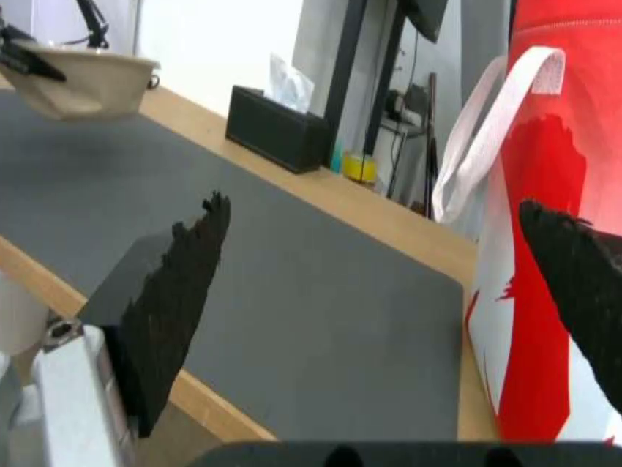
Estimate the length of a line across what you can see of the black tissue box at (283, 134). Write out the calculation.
Physical size ≈ 25.5 cm
Opposite edges: (230, 110), (325, 153)
Apparent size = sqrt((325 - 230)^2 + (153 - 110)^2) = 104 px
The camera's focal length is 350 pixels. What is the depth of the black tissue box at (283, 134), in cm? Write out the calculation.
Depth = focal length * physical size / apparent size = 350 * 25.5 / 104 = 85.8 cm
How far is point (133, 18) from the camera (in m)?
1.076
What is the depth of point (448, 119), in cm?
285.2
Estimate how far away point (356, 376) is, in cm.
36.7
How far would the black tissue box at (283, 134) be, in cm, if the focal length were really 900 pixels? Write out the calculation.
Depth = focal length * physical size / apparent size = 900 * 25.5 / 104 = 220.7 cm
